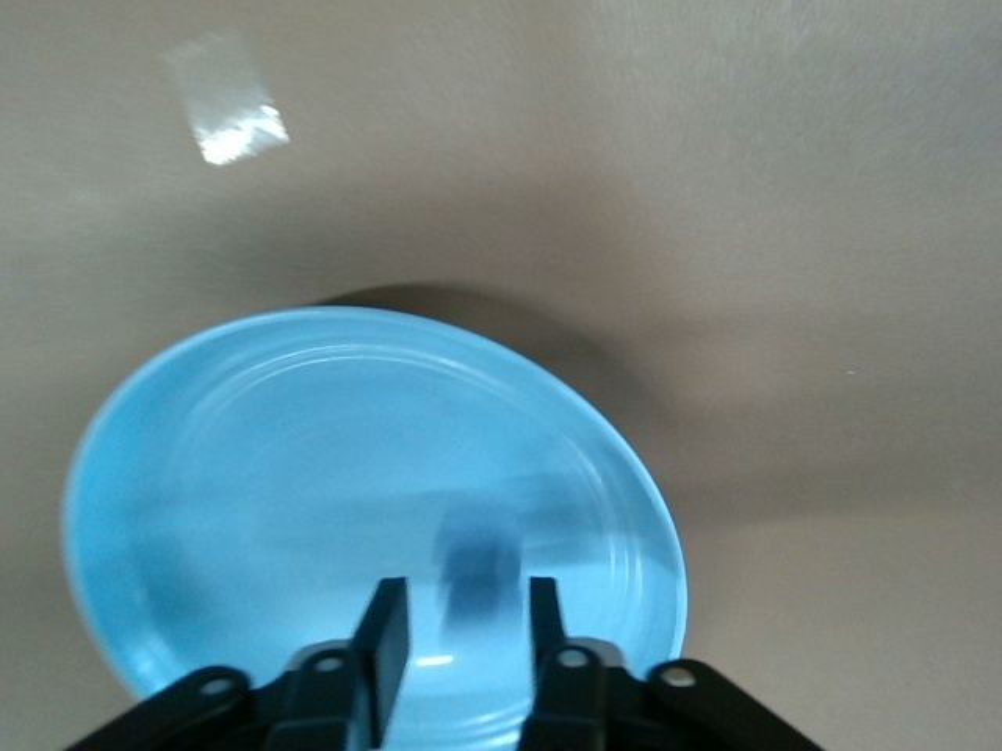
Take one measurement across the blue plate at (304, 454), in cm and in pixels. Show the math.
Real size: about 18.8 cm
Opposite edges: (73, 463), (685, 592)
Size in pixels = sqrt((685 - 73)^2 + (592 - 463)^2) = 625 px
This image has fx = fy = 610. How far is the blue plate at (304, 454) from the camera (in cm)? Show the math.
Distance from the camera = focal length * real size / size in pixels = 610 * 18.8 / 625 = 18.3 cm
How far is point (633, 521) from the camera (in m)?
0.190
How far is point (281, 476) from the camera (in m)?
0.199
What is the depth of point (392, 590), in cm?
15.3
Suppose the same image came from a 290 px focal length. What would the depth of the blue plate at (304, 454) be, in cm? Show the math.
Distance from the camera = focal length * real size / size in pixels = 290 * 18.8 / 625 = 8.7 cm
